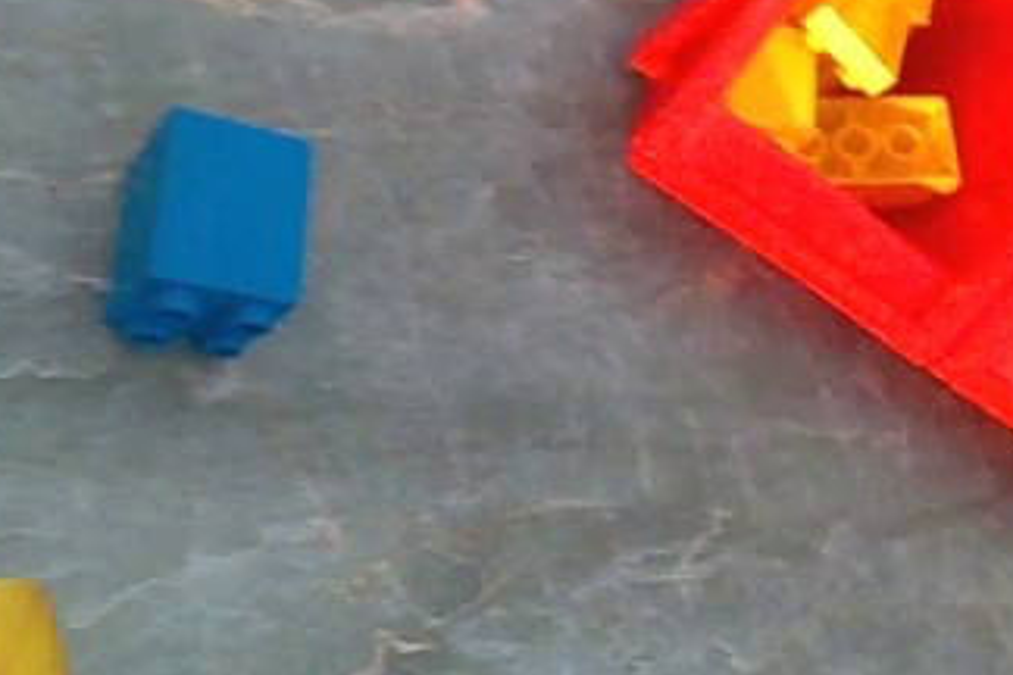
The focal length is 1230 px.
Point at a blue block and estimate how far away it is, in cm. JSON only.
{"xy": [214, 195], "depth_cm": 25.3}
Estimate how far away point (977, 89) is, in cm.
42.7
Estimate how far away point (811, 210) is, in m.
0.354
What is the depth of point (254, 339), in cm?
27.9
